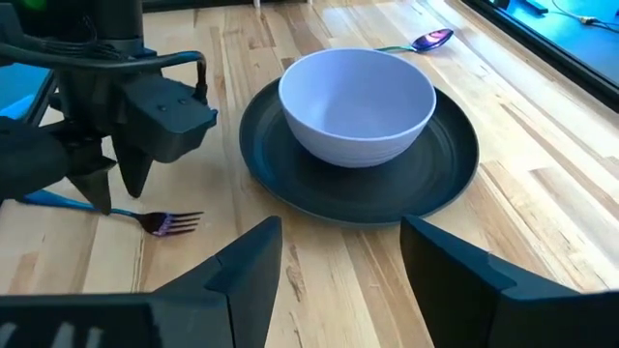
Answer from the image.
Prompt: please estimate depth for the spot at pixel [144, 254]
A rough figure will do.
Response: The camera is 280 mm from the spot at pixel [144, 254].

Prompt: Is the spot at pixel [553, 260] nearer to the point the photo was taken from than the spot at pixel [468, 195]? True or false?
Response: True.

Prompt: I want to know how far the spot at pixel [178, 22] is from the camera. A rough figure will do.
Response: About 579 mm from the camera.

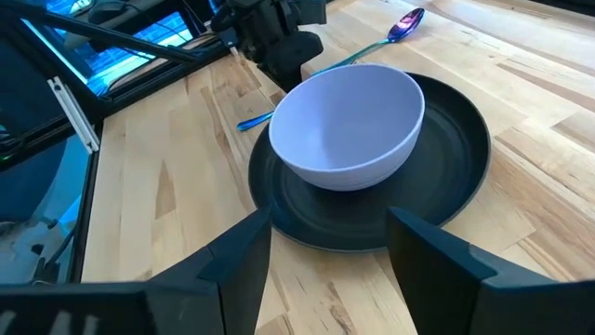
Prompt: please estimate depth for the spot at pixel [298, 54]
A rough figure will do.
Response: The camera is 375 mm from the spot at pixel [298, 54].

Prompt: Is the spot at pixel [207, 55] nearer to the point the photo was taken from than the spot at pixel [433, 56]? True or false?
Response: False.

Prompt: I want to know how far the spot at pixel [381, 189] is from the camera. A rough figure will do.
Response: About 318 mm from the camera.

